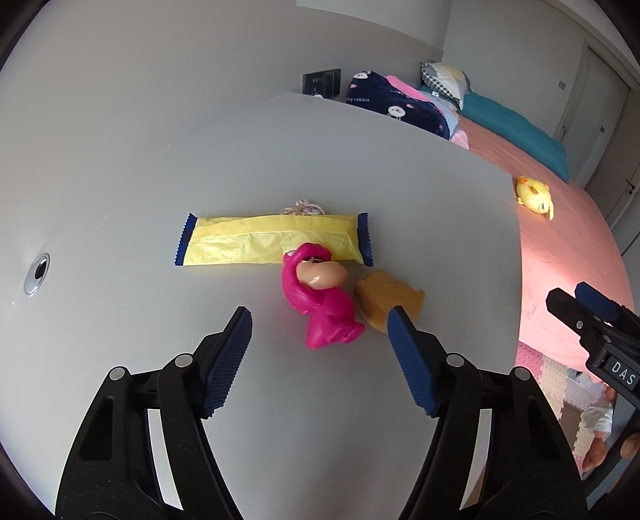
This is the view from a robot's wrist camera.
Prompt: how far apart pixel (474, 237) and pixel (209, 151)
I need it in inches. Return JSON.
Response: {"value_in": 13.4}

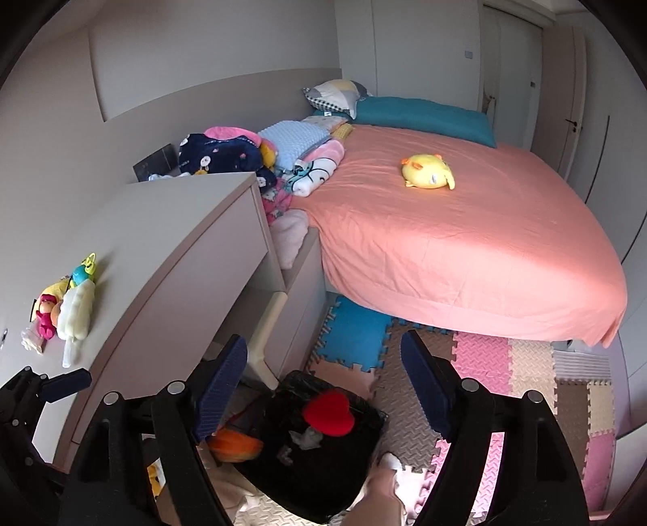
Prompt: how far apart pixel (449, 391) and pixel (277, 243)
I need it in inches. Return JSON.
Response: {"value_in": 25.7}

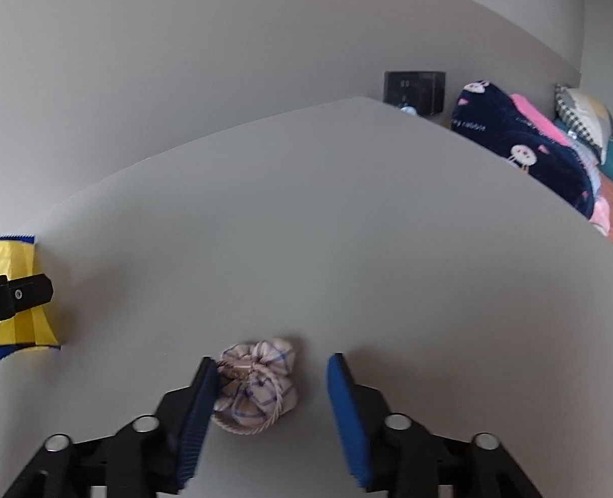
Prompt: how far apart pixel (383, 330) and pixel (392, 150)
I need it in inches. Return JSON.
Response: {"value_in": 7.8}

